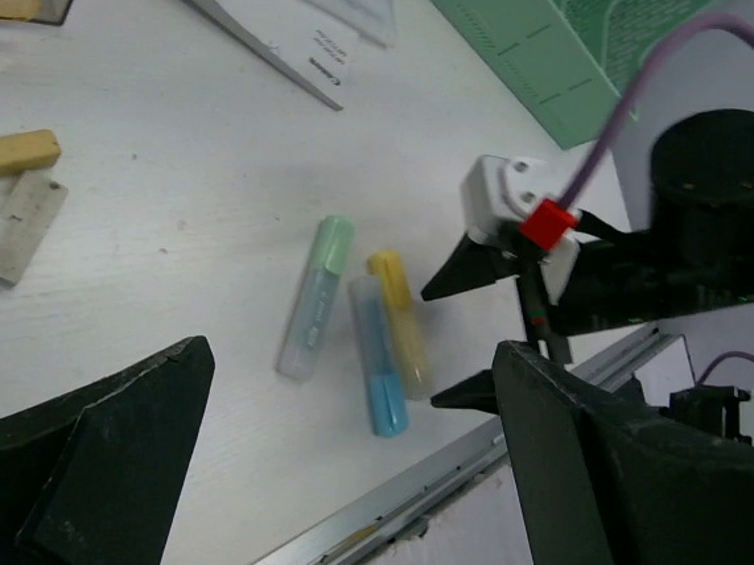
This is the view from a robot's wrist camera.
Prompt: When the beige eraser seen at <7, 155> is spotted before the orange highlighter seen at <386, 265> during a straight side-to-side glance across the photo, toward which side, right or left, is the glance moving?
Response: Right.

Prompt: Reading the image from its top edge downward, does the orange highlighter seen at <386, 265> come after the blue highlighter seen at <386, 392>?
Response: No.

Prompt: To get the orange highlighter seen at <386, 265> sharp after focusing on the beige eraser seen at <7, 155>, would the focus have to move closer in?
Response: No.

Prompt: If you counted objects on each side of the photo's vertical midline, which side's count, left or right, would leave out the beige eraser seen at <7, 155>?
Response: Right.

Prompt: Suppose the lens is sharp at the distance of the blue highlighter seen at <386, 392>. Is the beige eraser seen at <7, 155> blurry from being behind the focus or in front of the focus?
Response: In front of the focus.

Prompt: Using the usual image convention with the origin at the top-left corner, which has a greater row index: the blue highlighter seen at <386, 392> or the orange highlighter seen at <386, 265>?
Response: The blue highlighter.

